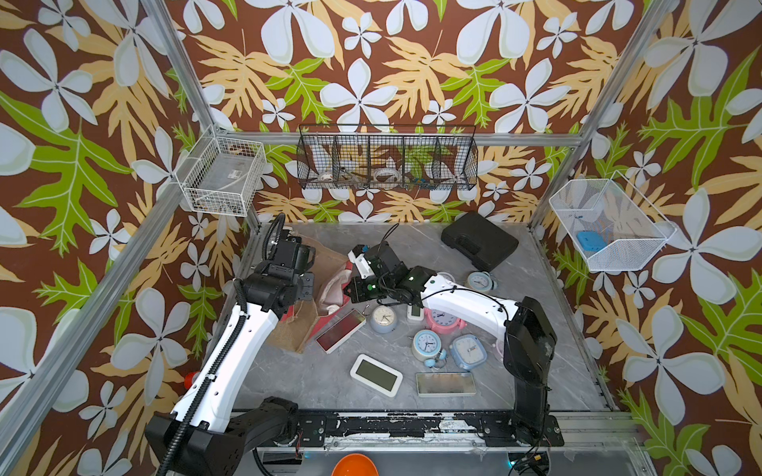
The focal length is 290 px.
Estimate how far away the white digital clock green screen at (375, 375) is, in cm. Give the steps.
Endpoints: (352, 363), (398, 387)
Physical size ~ 14.2 cm
Apparent size = sqrt((398 - 352)**2 + (387 - 363)**2) = 52 px
Depth = focal length * physical size / apparent size = 290 * 14.2 / 52 = 79.2 cm
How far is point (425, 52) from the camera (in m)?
0.767
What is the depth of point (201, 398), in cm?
39.6
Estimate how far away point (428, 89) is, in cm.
84.2
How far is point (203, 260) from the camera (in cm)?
91.4
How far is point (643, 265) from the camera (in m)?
0.730
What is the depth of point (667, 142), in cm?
67.8
